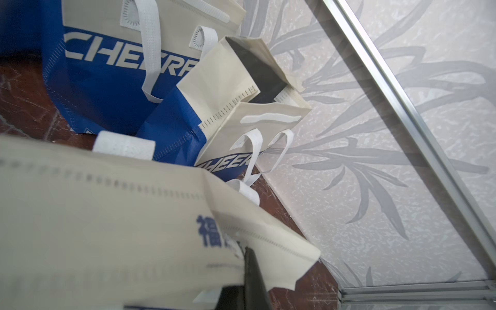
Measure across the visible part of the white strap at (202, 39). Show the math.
True size ≈ 3.7 cm
Edges: (194, 48), (213, 28)
Size in the image = √((213 - 194)² + (48 - 28)²) = 28 px
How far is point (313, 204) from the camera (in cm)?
58.6
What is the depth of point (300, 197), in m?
0.600
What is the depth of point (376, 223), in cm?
51.7
